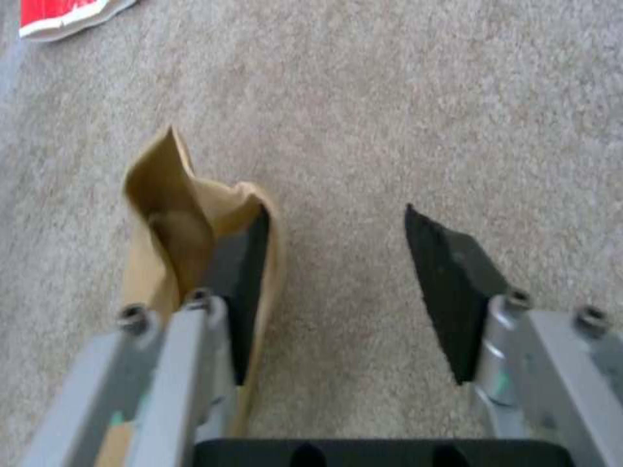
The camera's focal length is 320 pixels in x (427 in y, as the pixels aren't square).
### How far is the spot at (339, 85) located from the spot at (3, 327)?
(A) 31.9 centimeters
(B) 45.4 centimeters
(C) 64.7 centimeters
A

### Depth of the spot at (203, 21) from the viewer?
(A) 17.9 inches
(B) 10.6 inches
B

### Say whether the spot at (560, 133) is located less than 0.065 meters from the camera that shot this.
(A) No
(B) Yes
A

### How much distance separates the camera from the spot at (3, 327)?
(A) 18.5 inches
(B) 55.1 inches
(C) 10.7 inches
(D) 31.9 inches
C

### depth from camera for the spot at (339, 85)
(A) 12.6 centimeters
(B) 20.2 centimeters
B

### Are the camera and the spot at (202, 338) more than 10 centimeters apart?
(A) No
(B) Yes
A

